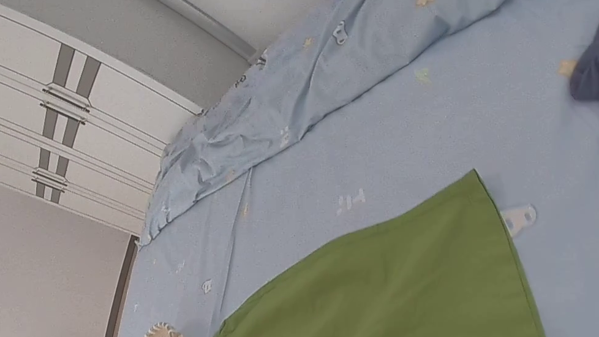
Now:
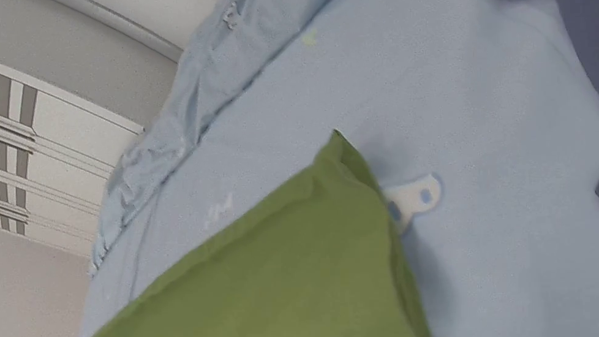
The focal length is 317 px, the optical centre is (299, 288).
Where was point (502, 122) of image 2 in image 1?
[569, 183]
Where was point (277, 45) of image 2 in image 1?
[388, 71]
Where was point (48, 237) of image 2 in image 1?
[83, 207]
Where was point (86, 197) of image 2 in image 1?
[131, 170]
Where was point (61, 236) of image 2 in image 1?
[97, 207]
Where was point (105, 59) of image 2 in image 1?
[166, 39]
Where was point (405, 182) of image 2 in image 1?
[514, 206]
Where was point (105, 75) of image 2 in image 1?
[166, 55]
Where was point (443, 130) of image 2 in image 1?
[537, 180]
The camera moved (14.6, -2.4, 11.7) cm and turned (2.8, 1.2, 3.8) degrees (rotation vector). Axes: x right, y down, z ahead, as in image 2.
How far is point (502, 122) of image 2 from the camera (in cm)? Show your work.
Match in image 1: (569, 183)
Lens distortion: too large to triangulate
Depth by eye ≈ 12.8 cm
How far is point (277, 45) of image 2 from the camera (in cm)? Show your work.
Match in image 1: (388, 71)
Lens distortion: too large to triangulate
Depth by eye ≈ 36.3 cm
